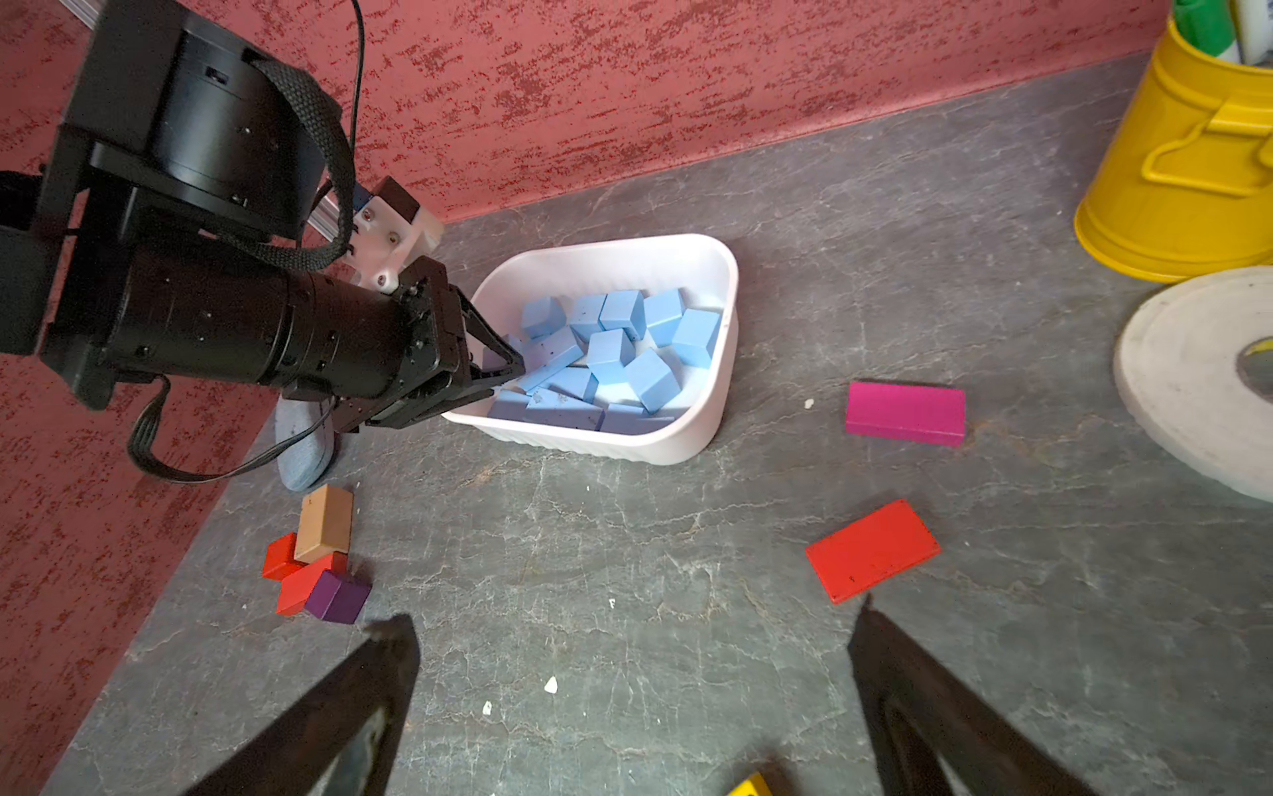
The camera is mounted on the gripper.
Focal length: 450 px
I need the width of the magenta brick @ x=908, y=412.
3.1 cm
How far is the blue block @ x=700, y=324 located from the plain wooden block @ x=329, y=504?
36.7 cm
